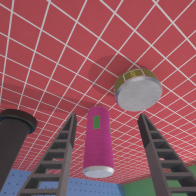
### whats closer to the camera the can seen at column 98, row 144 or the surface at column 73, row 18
The surface at column 73, row 18.

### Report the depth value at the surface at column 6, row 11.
About 6.0 inches.

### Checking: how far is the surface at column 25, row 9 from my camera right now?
About 5.9 inches.

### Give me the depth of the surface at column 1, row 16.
About 6.1 inches.

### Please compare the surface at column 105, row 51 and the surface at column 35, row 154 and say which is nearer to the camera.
The surface at column 105, row 51.

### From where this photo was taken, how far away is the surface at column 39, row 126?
About 13.1 inches.

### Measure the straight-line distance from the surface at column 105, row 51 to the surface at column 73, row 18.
About 2.5 inches.

